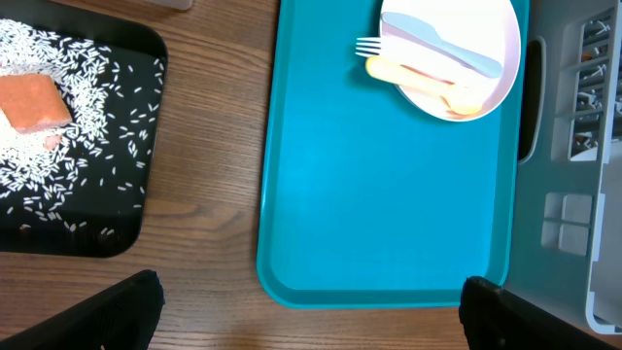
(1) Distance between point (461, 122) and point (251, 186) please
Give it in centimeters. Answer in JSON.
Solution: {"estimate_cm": 25.8}
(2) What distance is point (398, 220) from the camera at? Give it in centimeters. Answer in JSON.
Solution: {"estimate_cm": 35.5}
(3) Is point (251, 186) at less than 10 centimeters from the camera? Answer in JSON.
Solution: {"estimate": false}
